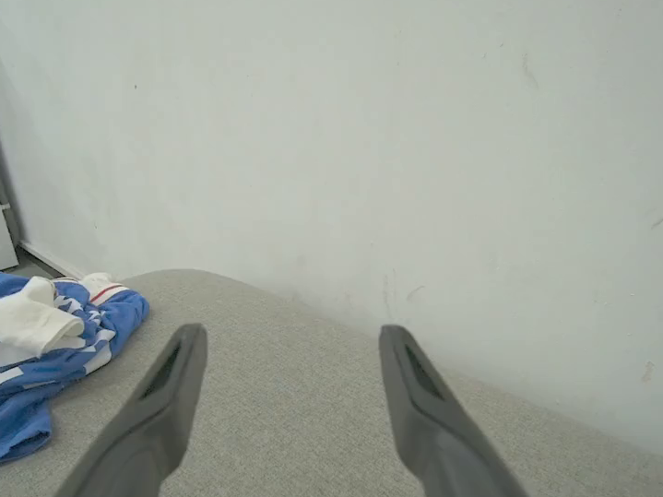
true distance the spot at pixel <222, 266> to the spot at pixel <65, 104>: 546 mm
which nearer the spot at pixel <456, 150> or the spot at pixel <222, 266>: The spot at pixel <456, 150>
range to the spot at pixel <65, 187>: 1105 mm
